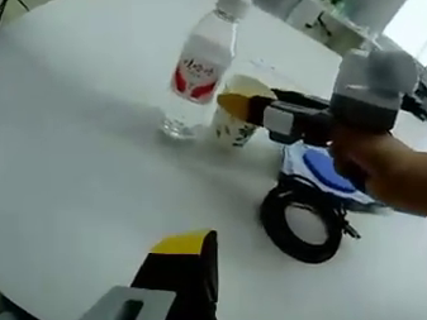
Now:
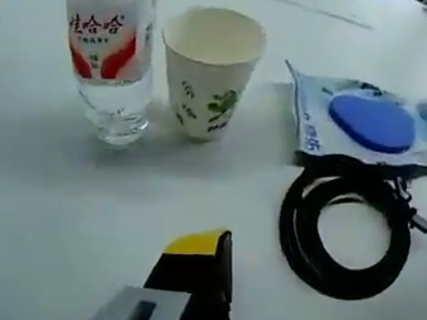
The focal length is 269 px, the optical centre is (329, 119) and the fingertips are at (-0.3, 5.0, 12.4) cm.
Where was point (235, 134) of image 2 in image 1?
[246, 152]
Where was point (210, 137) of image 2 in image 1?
[232, 150]
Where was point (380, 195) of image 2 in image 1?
[325, 211]
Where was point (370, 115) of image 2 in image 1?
[328, 165]
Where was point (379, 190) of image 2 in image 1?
[325, 208]
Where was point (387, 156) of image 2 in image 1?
[334, 190]
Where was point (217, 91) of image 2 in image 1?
[247, 123]
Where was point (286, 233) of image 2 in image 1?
[264, 213]
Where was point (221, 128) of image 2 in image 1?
[239, 146]
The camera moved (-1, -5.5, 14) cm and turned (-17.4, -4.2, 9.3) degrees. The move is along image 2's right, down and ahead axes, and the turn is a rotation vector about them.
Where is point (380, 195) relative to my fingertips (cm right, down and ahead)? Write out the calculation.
Match in image 1: (325, 211)
Lens distortion: small
With the camera's turn undone = (325, 211) rotated by (17.4, 4.2, -9.3) degrees = (352, 124)
Parallax in y = 124 - 195 = -71 px
Pixels from centre = 124 - 119 = 5 px
Depth = (focal length · move down - pixels from centre · move ahead) / parallax = (269 · (-5.5) - 5 · 14) / (-71) = (-1479.5 - 70) / (-71) = -1549.5 / (-71) = 21.8 cm
Right of the camera ≈ 4.3 cm
Down from the camera ≈ 6.4 cm
Offset = (right, down, depth) - fingertips = (4.3, 6.4, 21.8) - (-0.3, 5.0, 12.4) = (4.6, 1.4, 9.4) cm
If I closed now, would that point be between the fingertips? no
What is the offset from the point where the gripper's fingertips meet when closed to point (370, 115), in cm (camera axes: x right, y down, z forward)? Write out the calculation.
Match in image 1: (328, 165)
Lens distortion: small
With the camera's turn undone = (328, 165) rotated by (17.4, 4.2, -9.3) degrees = (349, 81)
Parallax in y = 81 - 115 = -34 px
Pixels from centre = 81 - 119 = -38 px
Depth = (focal length · move down - pixels from centre · move ahead) / parallax = (269 · (-5.5) - (-38) · 14) / (-34) = (-1479.5 - (-532)) / (-34) = -947.5 / (-34) = 27.9 cm
Right of the camera = (x - centre x) · depth / focal length = (370 - 329) · 27.9 / 269 = 4.3 cm
Down from the camera = (y - centre y) · depth / focal length = (115 - 119) · 27.9 / 269 = -0.4 cm
Offset = (right, down, depth) - fingertips = (4.3, -0.4, 27.9) - (-0.3, 5.0, 12.4) = (4.6, -5.4, 15.5) cm
If I closed now, would that point be between the fingertips? no
